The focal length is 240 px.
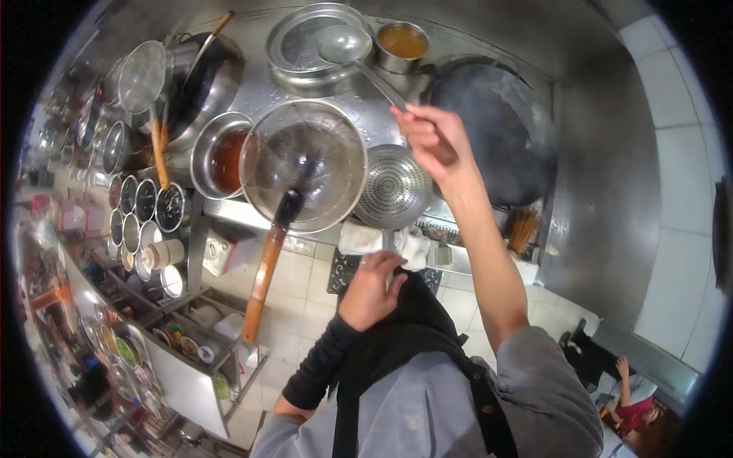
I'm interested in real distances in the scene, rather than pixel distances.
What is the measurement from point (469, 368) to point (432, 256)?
0.445m

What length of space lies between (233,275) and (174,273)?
2.979ft

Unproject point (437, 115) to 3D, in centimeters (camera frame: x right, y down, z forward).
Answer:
(8.7, -16.2, 28.1)

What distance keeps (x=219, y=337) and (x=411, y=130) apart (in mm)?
1514

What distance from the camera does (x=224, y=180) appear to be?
69.2cm

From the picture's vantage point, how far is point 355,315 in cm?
34.8

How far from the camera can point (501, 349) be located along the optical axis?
287 millimetres

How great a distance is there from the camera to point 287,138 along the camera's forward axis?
48.4cm

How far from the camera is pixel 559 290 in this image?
696 mm

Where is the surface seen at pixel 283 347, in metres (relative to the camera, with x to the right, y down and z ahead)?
(-0.697, 0.877, 1.580)

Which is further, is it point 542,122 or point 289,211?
point 542,122

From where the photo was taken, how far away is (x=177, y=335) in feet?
3.125

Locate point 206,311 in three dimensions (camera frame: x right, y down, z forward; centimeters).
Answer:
(-114.7, 52.5, 125.0)

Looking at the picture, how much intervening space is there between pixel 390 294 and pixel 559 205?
80.9 cm

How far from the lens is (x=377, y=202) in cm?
70.0

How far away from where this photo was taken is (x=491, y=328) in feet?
1.094

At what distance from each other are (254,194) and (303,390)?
440 millimetres

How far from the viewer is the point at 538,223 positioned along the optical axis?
770 mm

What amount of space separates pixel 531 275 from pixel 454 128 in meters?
0.726
